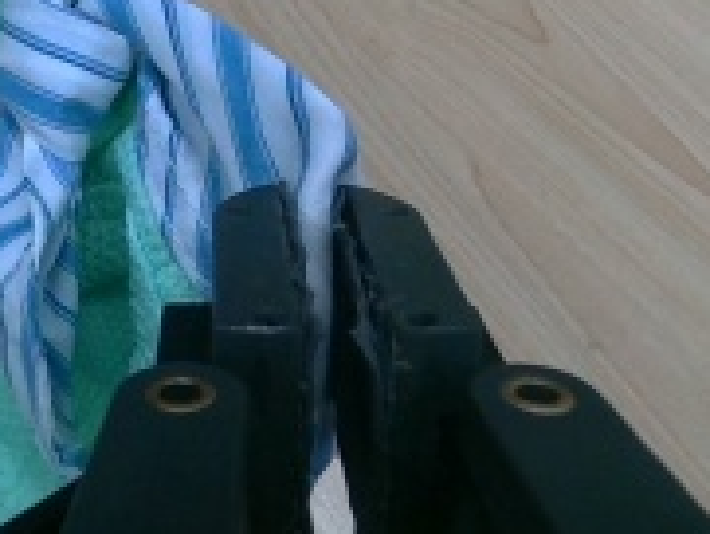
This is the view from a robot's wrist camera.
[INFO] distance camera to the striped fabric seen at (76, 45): 93 millimetres
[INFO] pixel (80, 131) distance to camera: 96 millimetres
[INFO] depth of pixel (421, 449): 77 millimetres
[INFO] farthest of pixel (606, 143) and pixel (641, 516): pixel (606, 143)
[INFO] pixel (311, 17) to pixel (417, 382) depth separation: 180 millimetres
